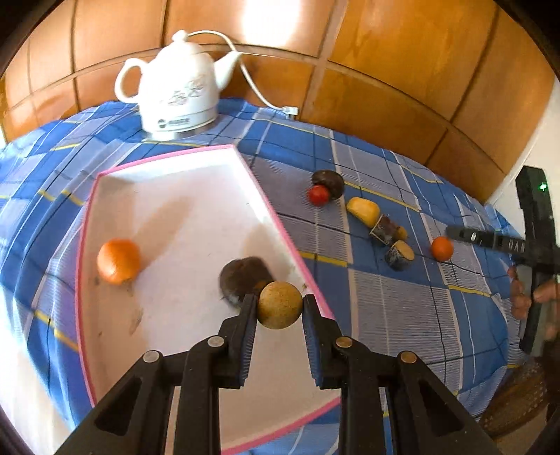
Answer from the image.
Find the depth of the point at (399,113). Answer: 40.1 cm
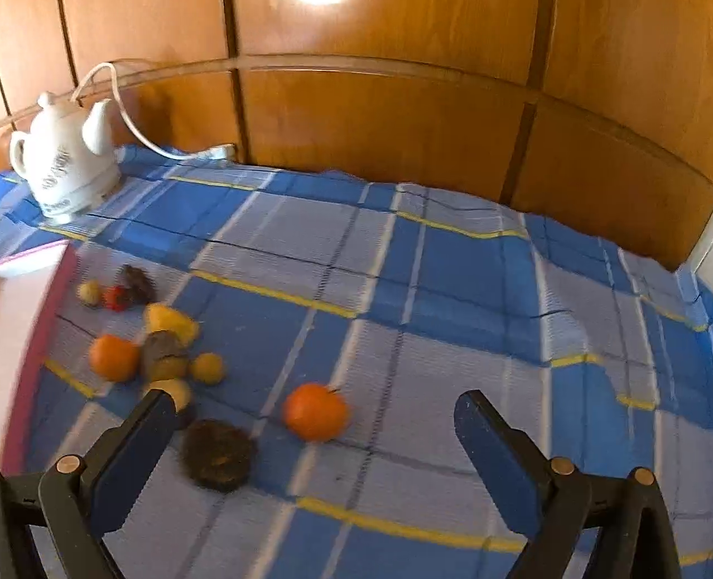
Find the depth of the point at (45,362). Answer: 21.5 cm
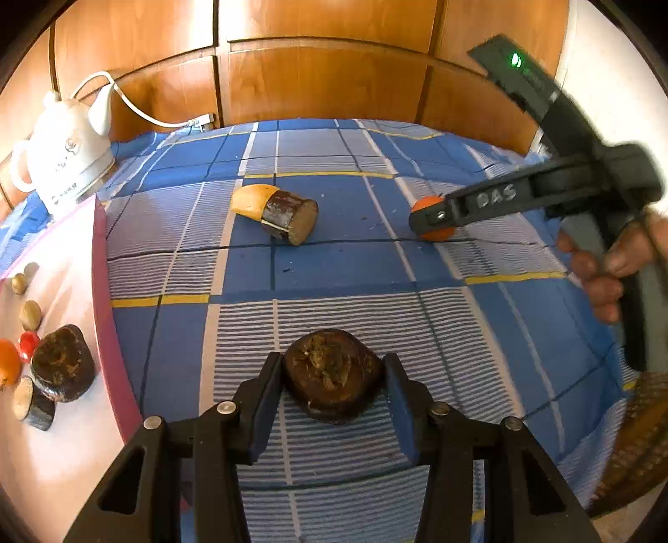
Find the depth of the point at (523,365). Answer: 13.4 cm
